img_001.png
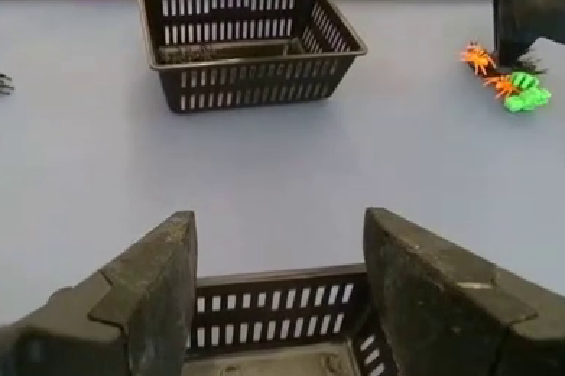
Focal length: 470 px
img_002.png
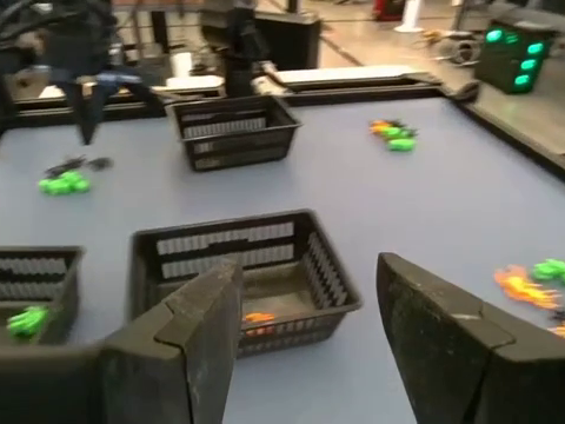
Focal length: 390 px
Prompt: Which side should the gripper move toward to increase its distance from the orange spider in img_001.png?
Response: left

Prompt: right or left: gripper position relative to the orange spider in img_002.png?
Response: left

